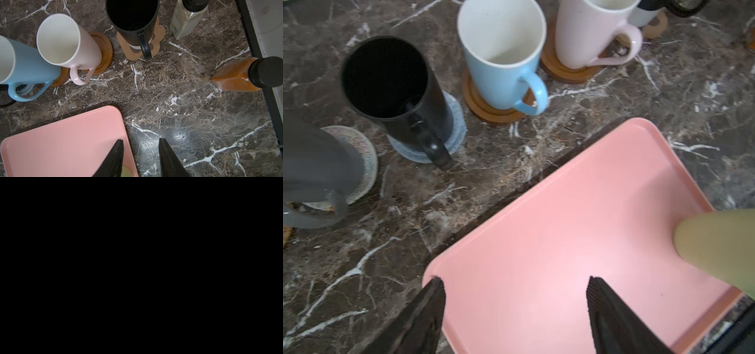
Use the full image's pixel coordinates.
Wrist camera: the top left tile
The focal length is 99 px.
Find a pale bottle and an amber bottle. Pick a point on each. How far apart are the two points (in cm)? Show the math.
Pale bottle: pixel (185, 20), depth ≈ 18.3 cm
Amber bottle: pixel (234, 78), depth ≈ 17.9 cm
Gap in the image plane ≈ 13.3 cm
Depth gap = 18.3 − 17.9 = 0.4 cm
Total distance = √(gap in the image plane² + depth gap²) = √(13.3² + 0.4²) = 13.3 cm
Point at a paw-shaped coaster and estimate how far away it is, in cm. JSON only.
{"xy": [159, 38], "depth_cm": 25.5}
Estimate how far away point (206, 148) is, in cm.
25.0
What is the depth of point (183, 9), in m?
0.172
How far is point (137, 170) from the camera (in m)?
0.266
